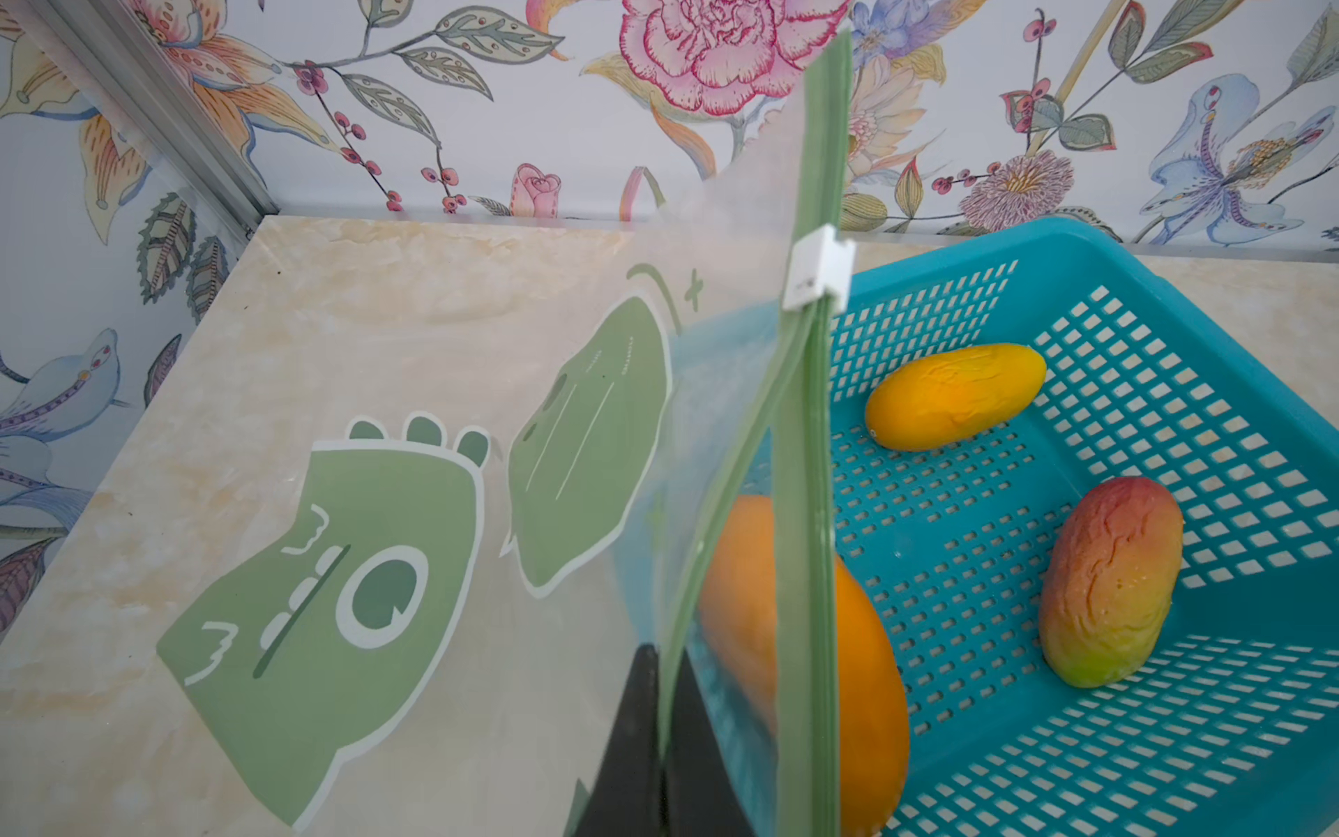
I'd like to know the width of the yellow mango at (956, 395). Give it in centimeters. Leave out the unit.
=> 5
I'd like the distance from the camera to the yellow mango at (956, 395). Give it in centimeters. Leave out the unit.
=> 29
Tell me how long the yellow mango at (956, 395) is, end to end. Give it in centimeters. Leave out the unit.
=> 12
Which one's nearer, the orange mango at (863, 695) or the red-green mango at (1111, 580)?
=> orange mango
